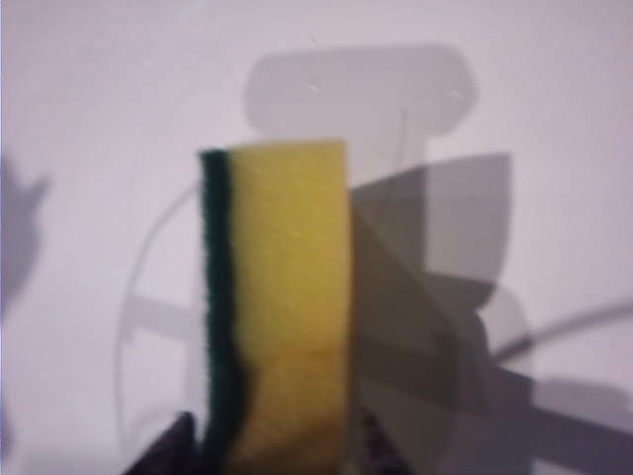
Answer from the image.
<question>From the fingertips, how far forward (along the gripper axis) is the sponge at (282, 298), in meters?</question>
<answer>around 0.008 m</answer>
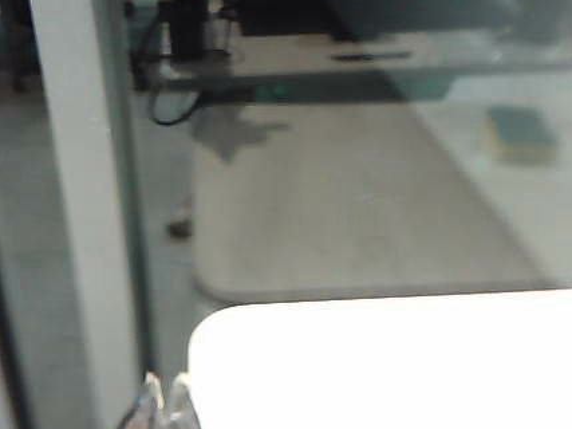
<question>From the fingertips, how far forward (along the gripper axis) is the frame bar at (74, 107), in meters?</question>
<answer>around 0.277 m</answer>
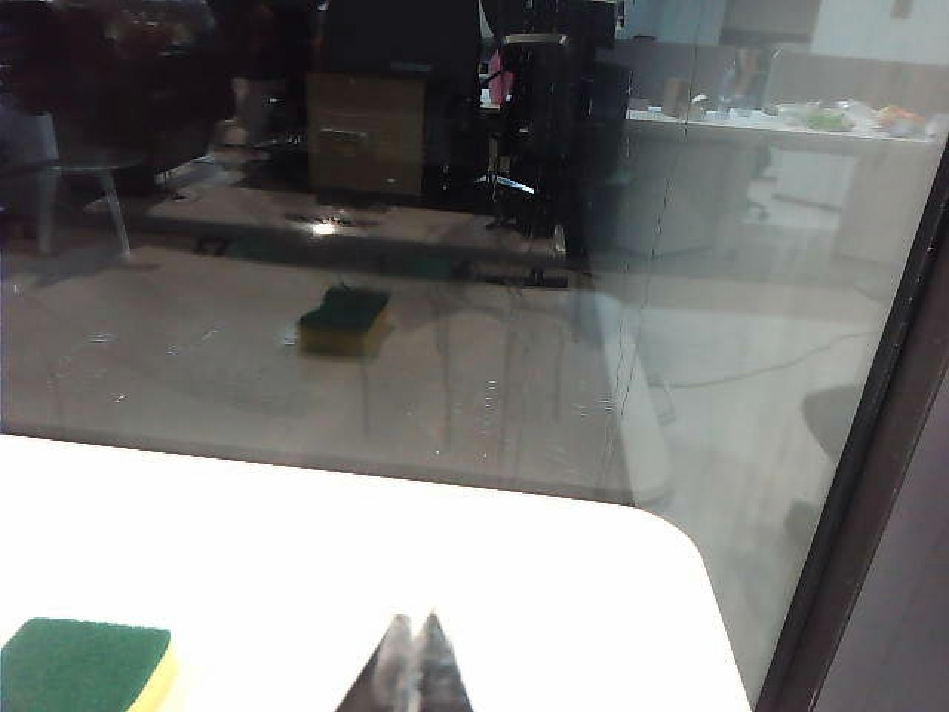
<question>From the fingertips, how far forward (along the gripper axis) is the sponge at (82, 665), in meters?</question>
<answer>around 0.113 m</answer>
